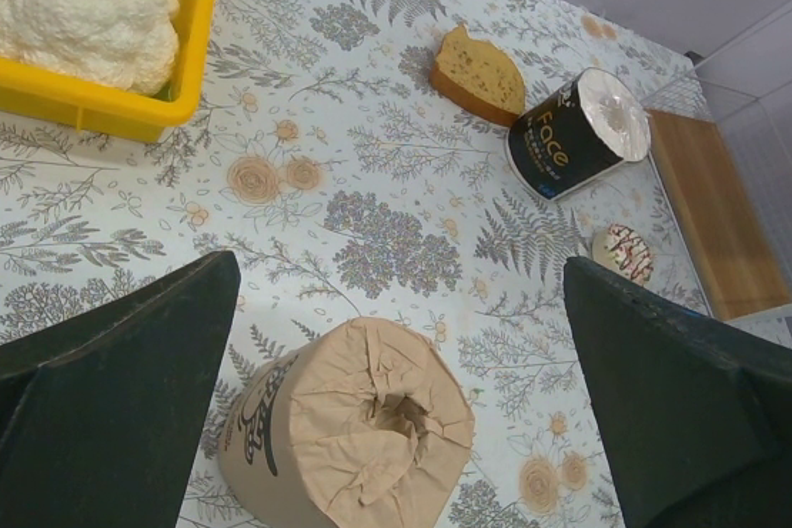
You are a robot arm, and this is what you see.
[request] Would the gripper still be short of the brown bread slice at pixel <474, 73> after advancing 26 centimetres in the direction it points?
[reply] yes
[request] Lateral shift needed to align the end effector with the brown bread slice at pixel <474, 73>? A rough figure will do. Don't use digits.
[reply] right by seven centimetres
